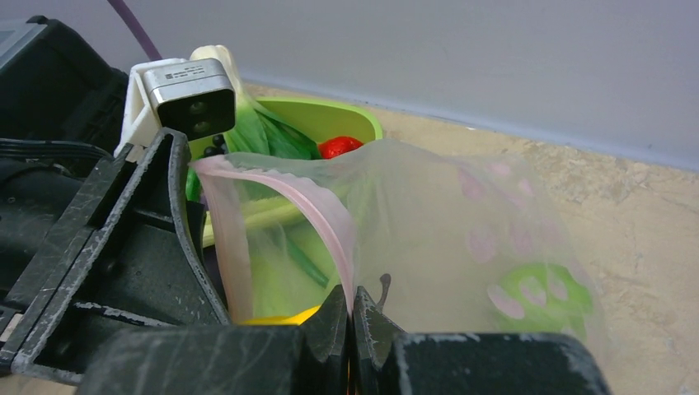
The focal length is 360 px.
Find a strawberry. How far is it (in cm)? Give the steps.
Position in the image: (333, 146)
Edge pixels: (320, 153), (356, 139)
Span in the image = √((356 − 320)² + (153 − 139)²) = 39 px
Real span ≈ 4.9 cm
Distance = focal length × real span ÷ span in the image = 360 × 4.9 ÷ 39 = 45.2 cm
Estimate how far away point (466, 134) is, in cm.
49.6
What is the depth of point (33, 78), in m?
0.412
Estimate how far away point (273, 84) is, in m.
0.650
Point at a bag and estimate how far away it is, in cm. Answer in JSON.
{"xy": [430, 228], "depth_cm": 37.4}
